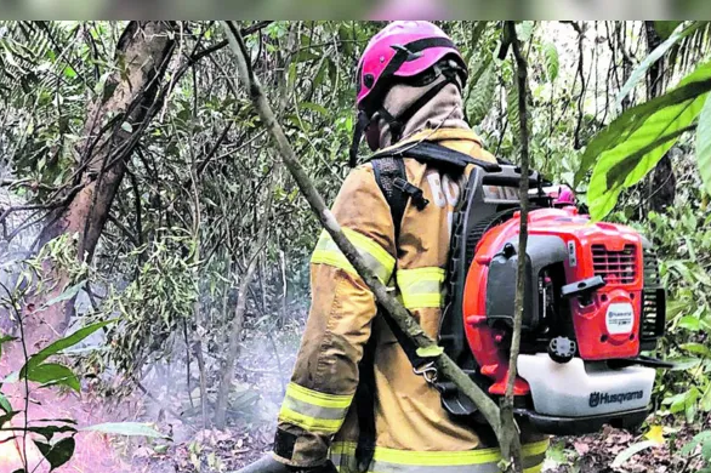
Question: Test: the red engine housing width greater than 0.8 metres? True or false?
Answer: false

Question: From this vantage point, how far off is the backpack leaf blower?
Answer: 1.83 metres

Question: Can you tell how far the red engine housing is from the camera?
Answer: 1.82 metres

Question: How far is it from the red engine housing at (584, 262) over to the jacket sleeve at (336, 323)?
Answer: 0.56 metres

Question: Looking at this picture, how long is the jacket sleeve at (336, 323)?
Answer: 0.69 metres

